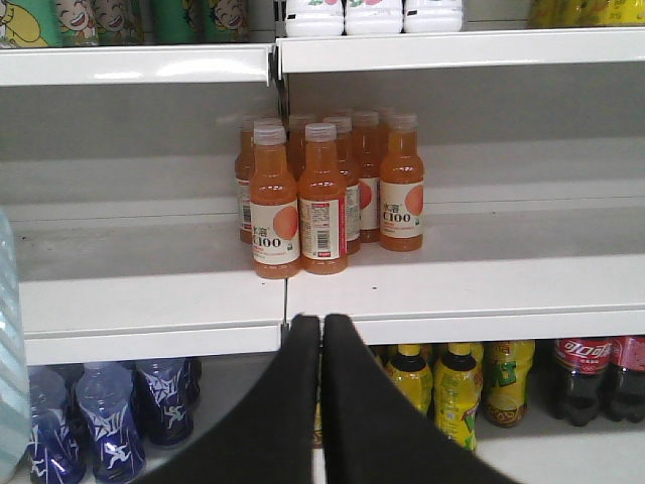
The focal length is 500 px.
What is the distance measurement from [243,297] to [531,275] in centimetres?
37.3

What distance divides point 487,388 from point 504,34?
1.830ft

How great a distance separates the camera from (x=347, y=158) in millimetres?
668

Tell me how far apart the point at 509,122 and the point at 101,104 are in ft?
2.200

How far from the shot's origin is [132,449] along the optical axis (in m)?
0.705

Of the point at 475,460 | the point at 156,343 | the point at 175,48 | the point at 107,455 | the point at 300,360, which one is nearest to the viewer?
the point at 475,460

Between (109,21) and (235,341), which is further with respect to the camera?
(109,21)

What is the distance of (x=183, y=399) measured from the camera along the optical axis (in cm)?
78.7

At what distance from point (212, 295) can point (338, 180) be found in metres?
0.216

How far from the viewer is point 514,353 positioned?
74.9cm

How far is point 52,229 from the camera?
857mm

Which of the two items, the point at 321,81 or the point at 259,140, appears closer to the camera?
the point at 259,140

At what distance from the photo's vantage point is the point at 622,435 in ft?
2.557

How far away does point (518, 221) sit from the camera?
2.751 ft

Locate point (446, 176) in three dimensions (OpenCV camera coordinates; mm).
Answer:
(222, -87, 872)

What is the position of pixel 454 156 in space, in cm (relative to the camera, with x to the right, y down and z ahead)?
(23.1, -12.1, 86.1)

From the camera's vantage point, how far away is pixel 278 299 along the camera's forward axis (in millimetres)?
611

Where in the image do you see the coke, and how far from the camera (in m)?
(579, 378), 0.763 m

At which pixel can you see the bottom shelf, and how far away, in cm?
[524, 437], 78.1 cm
